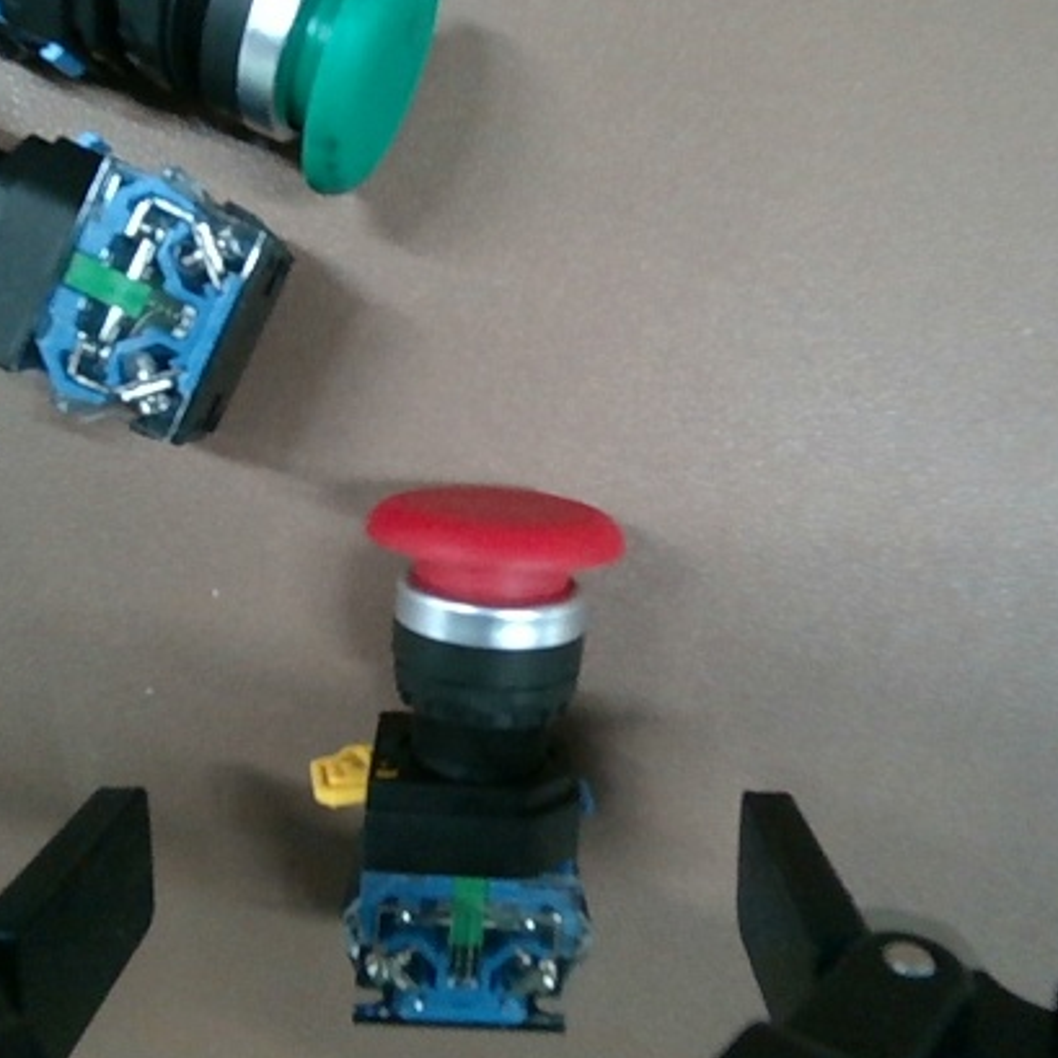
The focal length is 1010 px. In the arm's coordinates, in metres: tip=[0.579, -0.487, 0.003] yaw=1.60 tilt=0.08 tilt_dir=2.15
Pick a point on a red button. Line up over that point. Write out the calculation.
Red button: at (482, 547)
Where the gripper would land: (447, 853)
Error right in the image ≈ 0.006 m
Error up in the image ≈ 0.053 m
Image right, in the arm's axes = (cos(yaw), sin(yaw)) = (cos(1.60), sin(1.60)) = (-0.029, 1.000)
Image up, in the arm's axes = (-sin(yaw), cos(yaw)) = (-1.000, -0.029)
Move = error right × image right + error up × image up = 0.006 × (-0.029, 1.000) + 0.053 × (-1.000, -0.029) = (-0.053, 0.004) m
New position = tip + move = (0.579, -0.487) + (-0.053, 0.004) = (0.526, -0.483) m
Length of the move = √((-0.053)² + 0.004²) = 0.053 m
Lined up to begin with (within 0.02 m)? 0.053 ≥ 0.02, so no
